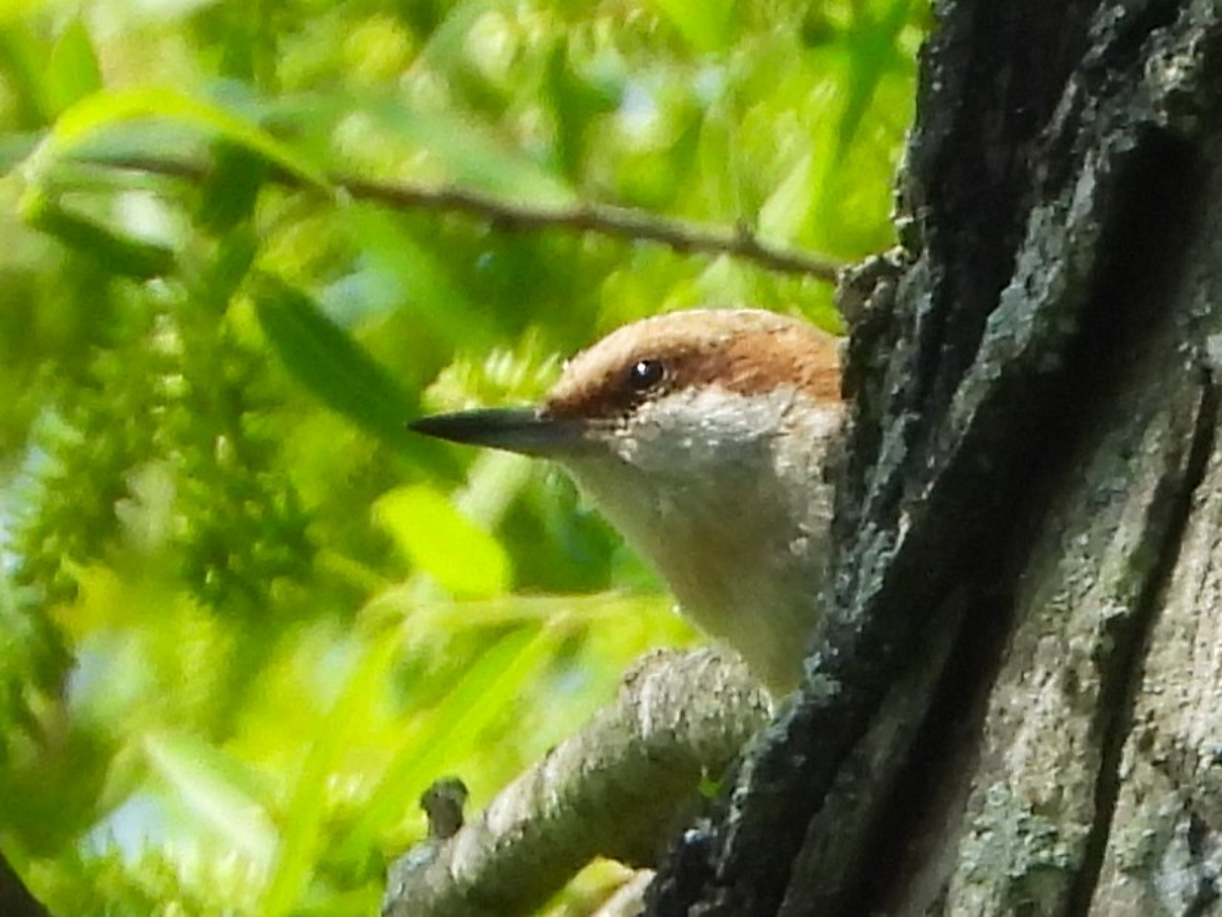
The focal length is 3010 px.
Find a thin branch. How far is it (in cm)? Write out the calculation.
Pixel: (524, 215)
Opposite edges: (92, 156), (838, 262)
Size in the image = √((838 − 92)² + (262 − 156)²) = 753 px
True size ≈ 7.3 cm
Distance from the camera = focal length × true size ÷ size in the image = 3010 × 7.3 ÷ 753 = 29.2 cm
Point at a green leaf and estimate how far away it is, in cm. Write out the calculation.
Pixel: (179, 113)
Opposite edges: (64, 113), (321, 169)
Size in the image = √((321 − 64)² + (169 − 113)²) = 263 px
True size ≈ 2.3 cm
Distance from the camera = focal length × true size ÷ size in the image = 3010 × 2.3 ÷ 263 = 26.3 cm
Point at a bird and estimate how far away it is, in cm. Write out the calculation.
Pixel: (700, 465)
Opposite edges: (591, 346), (818, 607)
Size in the image = √((818 − 591)² + (607 − 346)²) = 346 px
True size ≈ 3.2 cm
Distance from the camera = focal length × true size ÷ size in the image = 3010 × 3.2 ÷ 346 = 27.8 cm
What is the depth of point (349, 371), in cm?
27.6
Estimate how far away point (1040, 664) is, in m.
0.192
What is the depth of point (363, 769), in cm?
28.7
